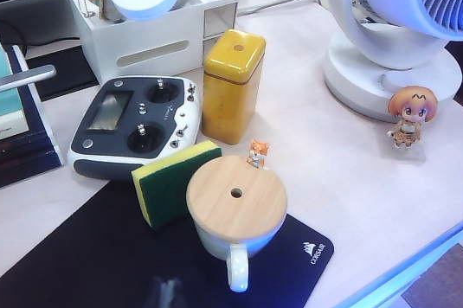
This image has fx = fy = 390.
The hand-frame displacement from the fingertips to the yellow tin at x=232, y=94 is 0.040 m right, 0.121 m down and 0.390 m forward.
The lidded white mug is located 0.308 m from the end effector's fingertips.
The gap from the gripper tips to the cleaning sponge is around 0.351 m.
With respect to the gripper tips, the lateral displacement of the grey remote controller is 0.081 m left.
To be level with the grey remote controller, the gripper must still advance 0.381 m.
